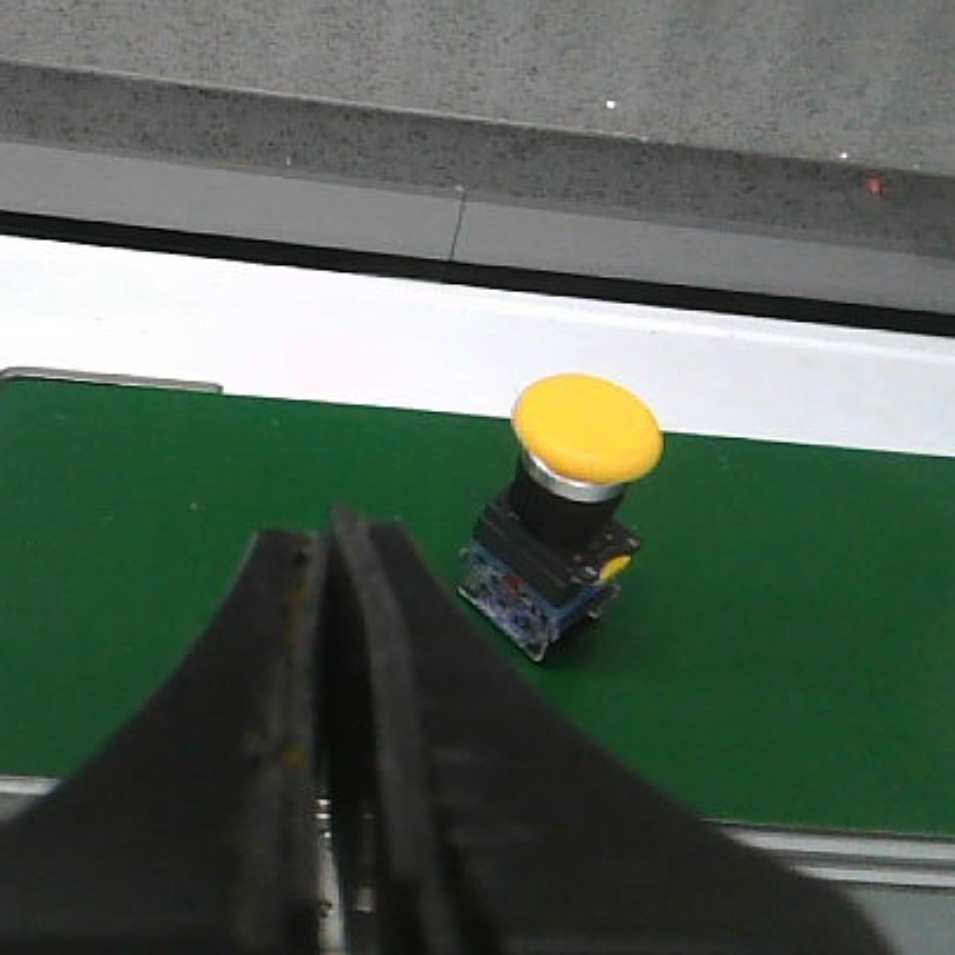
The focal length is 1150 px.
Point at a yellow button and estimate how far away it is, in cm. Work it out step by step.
Location: (579, 424)
Opposite edges: (516, 429), (659, 429)
Apparent size = 659 − 516 = 143 px
Actual size ≈ 3.8 cm
Depth = focal length × actual size / apparent size = 1150 × 3.8 / 143 = 30.6 cm
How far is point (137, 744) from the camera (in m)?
0.074
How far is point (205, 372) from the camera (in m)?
0.519
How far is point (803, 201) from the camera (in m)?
0.556
